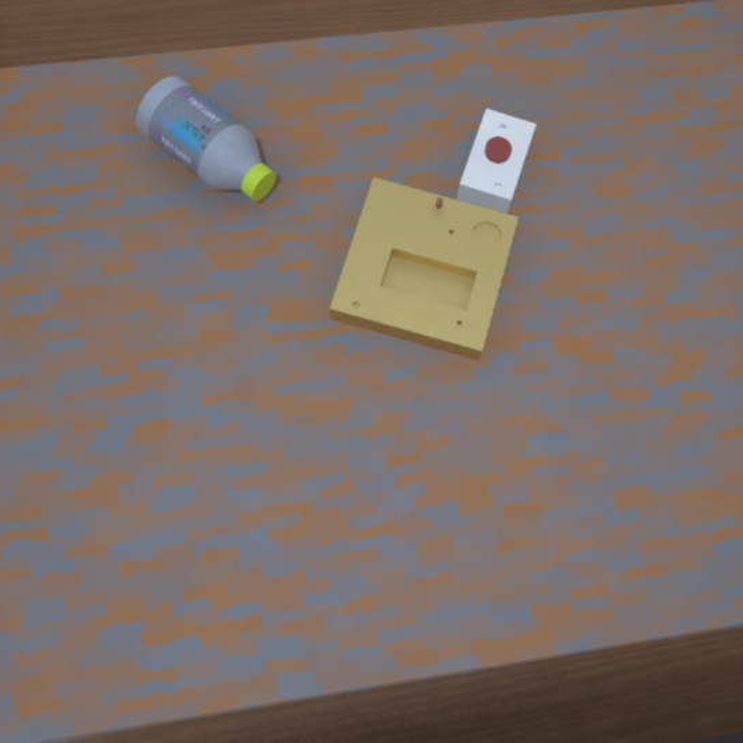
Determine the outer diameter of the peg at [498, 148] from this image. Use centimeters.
2.4 cm
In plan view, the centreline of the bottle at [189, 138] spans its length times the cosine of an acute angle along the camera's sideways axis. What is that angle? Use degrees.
40°
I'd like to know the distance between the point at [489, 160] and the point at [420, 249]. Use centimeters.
10.6 cm
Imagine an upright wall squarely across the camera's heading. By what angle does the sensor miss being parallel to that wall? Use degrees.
72°
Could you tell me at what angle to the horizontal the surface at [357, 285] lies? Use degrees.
0°
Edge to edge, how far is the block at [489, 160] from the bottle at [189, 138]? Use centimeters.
16.0 cm
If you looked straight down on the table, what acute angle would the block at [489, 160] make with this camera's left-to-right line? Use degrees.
71°
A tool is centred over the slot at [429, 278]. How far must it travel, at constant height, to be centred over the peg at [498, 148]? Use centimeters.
13.7 cm
